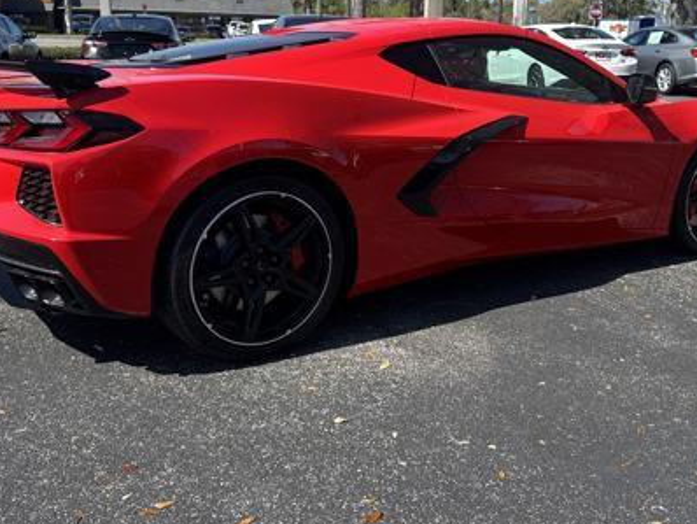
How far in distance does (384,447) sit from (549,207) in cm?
180

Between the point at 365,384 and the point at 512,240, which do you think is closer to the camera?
the point at 365,384

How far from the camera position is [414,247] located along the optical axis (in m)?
3.61

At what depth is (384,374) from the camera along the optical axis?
325cm

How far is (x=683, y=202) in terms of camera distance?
4.62 meters

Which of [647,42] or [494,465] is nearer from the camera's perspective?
[494,465]

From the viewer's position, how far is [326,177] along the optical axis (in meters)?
3.28

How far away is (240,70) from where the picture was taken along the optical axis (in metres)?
3.29

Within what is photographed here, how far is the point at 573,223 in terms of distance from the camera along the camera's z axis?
4136 mm

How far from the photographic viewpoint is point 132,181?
9.52 feet

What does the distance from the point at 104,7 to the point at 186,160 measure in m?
24.6

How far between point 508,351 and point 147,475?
162 cm

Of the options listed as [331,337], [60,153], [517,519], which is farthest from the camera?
[331,337]

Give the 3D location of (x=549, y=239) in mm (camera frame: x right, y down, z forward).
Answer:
(1036, -119, 4080)

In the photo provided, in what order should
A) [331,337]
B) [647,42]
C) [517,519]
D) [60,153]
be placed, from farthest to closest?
[647,42] → [331,337] → [60,153] → [517,519]

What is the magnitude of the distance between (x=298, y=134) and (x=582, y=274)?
2.09m

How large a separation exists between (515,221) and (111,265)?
195 cm

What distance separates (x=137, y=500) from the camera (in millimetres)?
2442

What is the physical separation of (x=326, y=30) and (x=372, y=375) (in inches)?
69.1

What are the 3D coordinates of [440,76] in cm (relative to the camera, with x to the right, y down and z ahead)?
(44, -88, 370)

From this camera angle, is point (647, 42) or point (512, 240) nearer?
point (512, 240)

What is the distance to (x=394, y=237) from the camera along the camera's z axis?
11.6ft

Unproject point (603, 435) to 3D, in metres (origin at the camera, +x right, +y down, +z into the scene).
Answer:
(0.89, 0.60, 2.80)
